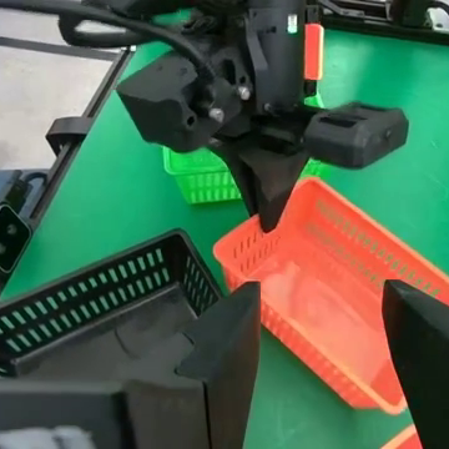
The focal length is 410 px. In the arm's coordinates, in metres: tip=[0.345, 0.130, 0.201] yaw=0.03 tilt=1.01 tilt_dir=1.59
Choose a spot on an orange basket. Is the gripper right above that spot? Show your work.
Orange basket: pixel (323, 261)
Where the gripper would land: (290, 438)
Offset right in the picture ≈ 0.028 m
Offset up in the picture ≈ 0.135 m
Picture right, in the arm's axes = (cos(yaw), sin(yaw)) = (cos(0.03), sin(0.03)) = (1.000, 0.030)
Picture up, in the arm's axes = (-sin(yaw), cos(yaw)) = (-0.030, 1.000)
Move = offset right × picture right + offset up × picture up = 0.028 × (1.000, 0.030) + 0.135 × (-0.030, 1.000) = (0.024, 0.136) m
Target = tip + move = (0.345, 0.130) + (0.024, 0.136) = (0.369, 0.266) m
Distance to move = √(0.024² + 0.136²) = 0.138 m
Lined up (within 0.02 m)? 0.138 ≥ 0.02, so no
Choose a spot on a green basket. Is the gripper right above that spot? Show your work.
Green basket: pixel (198, 170)
Where the gripper would land: (290, 438)
Offset right in the picture ≈ -0.076 m
Offset up in the picture ≈ 0.184 m
Picture right, in the arm's axes = (cos(yaw), sin(yaw)) = (cos(0.03), sin(0.03)) = (1.000, 0.030)
Picture up, in the arm's axes = (-sin(yaw), cos(yaw)) = (-0.030, 1.000)
Move = offset right × picture right + offset up × picture up = -0.076 × (1.000, 0.030) + 0.184 × (-0.030, 1.000) = (-0.082, 0.182) m
Target = tip + move = (0.345, 0.130) + (-0.082, 0.182) = (0.263, 0.312) m
Distance to move = √((-0.082)² + 0.182²) = 0.200 m
Lined up (within 0.02 m)? 0.200 ≥ 0.02, so no
